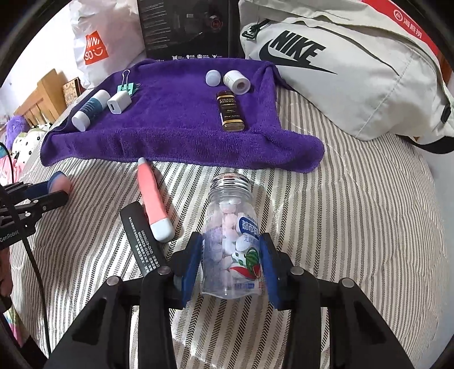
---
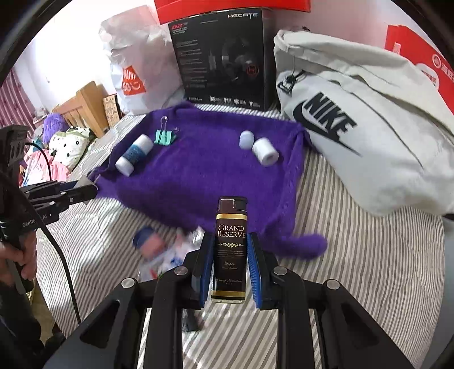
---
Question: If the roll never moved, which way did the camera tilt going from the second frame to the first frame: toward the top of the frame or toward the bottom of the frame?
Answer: toward the bottom of the frame

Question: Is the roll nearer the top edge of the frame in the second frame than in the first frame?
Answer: no

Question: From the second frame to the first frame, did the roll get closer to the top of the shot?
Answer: yes

